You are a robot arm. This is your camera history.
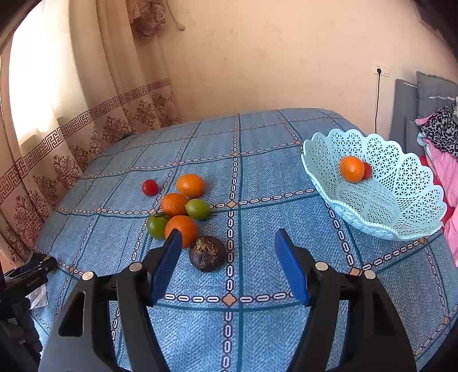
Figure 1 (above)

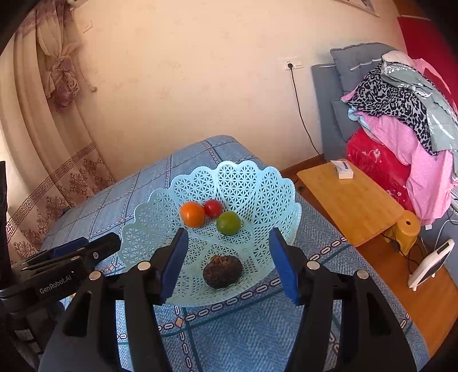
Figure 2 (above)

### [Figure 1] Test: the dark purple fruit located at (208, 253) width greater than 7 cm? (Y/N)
N

